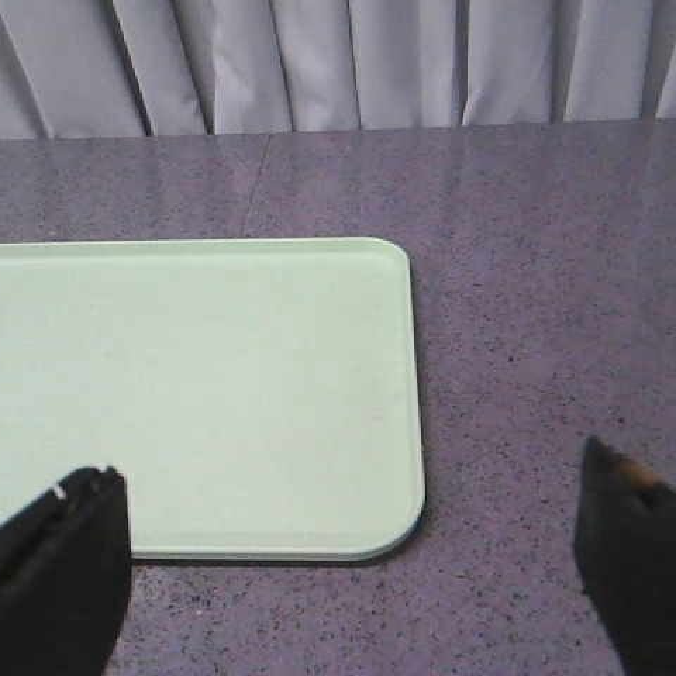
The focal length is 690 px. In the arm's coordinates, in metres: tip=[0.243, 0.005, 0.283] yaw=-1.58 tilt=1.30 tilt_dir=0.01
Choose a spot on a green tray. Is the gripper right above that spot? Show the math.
Green tray: pixel (157, 382)
Spot straight below the gripper: below the image
Gap right in the image ≈ -0.123 m
Gap up in the image ≈ 0.229 m
Image right, in the arm's axes = (cos(yaw), sin(yaw)) = (cos(-1.58), sin(-1.58)) = (-0.009, -1.000)
Image up, in the arm's axes = (-sin(yaw), cos(yaw)) = (1.000, -0.009)
Move = gap right · image right + gap up · image up = -0.123 · (-0.009, -1.000) + 0.229 · (1.000, -0.009) = (0.230, 0.121) m
Target = tip + move = (0.243, 0.005) + (0.230, 0.121) = (0.473, 0.126) m
Distance to move = √(0.230² + 0.121²) = 0.260 m
Lined up (within 0.02 m)? 0.260 ≥ 0.02, so no
